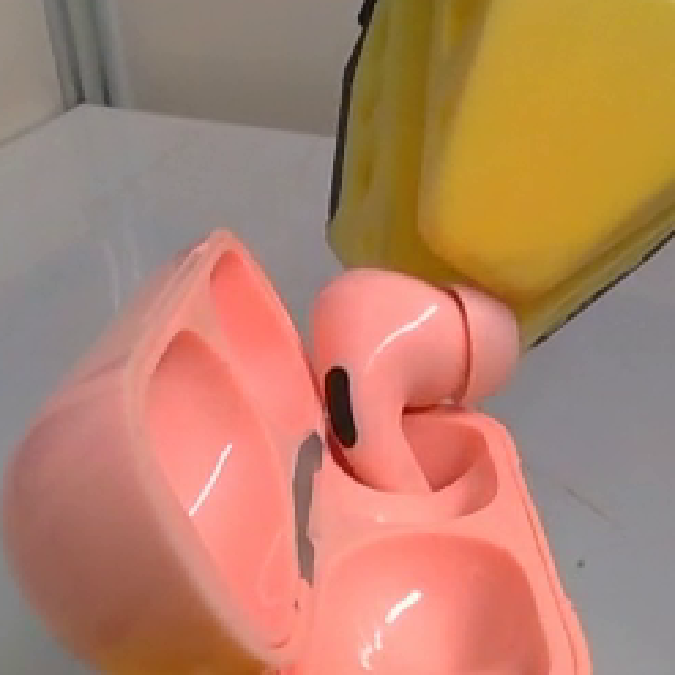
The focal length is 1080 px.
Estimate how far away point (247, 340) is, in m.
0.10
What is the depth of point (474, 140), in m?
0.11
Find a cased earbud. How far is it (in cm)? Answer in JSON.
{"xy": [403, 345], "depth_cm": 10.0}
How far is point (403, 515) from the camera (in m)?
0.09
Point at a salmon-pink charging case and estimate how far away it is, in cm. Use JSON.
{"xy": [408, 632], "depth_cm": 8.1}
